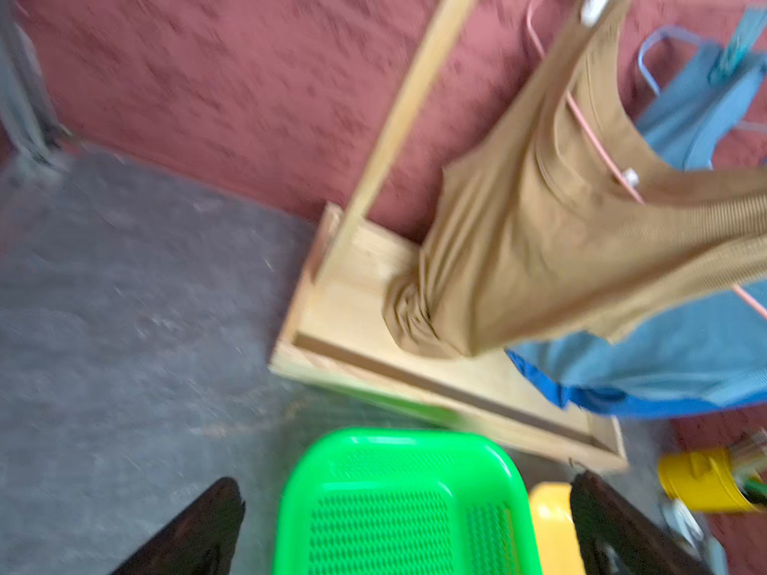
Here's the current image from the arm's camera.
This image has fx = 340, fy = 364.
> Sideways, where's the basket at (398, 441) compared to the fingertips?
The TCP must translate sideways to align with the basket, by 0.8 cm left.
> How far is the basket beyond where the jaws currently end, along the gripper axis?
The approach depth from the fingertips to the basket is about 18.3 cm.
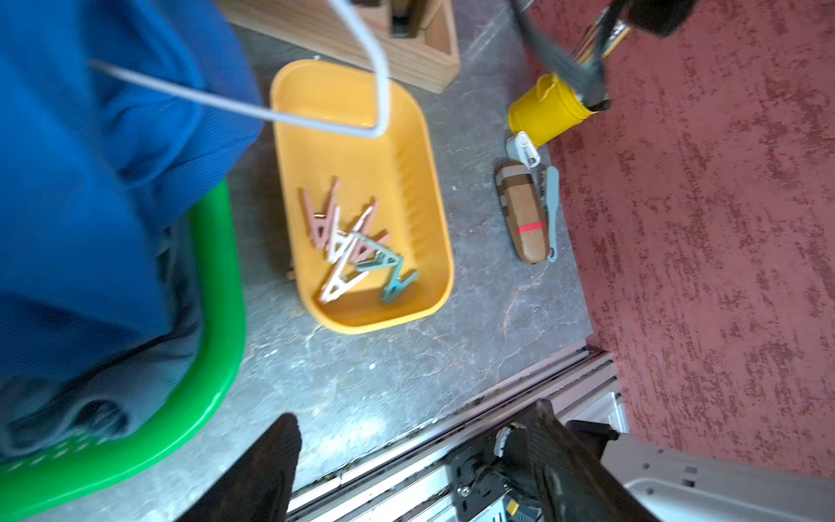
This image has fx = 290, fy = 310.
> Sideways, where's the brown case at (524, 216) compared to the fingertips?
The TCP must translate sideways to align with the brown case at (524, 216), by 17.3 cm right.
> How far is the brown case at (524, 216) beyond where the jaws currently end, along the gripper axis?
The approach depth from the fingertips to the brown case at (524, 216) is about 37.6 cm.
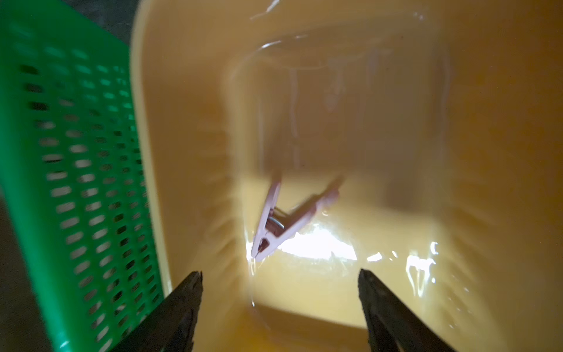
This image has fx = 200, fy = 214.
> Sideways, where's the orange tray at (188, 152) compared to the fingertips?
The TCP must translate sideways to align with the orange tray at (188, 152), by 5.2 cm left.
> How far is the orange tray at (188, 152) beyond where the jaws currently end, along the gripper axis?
The approach depth from the fingertips to the orange tray at (188, 152) is about 4.2 cm.
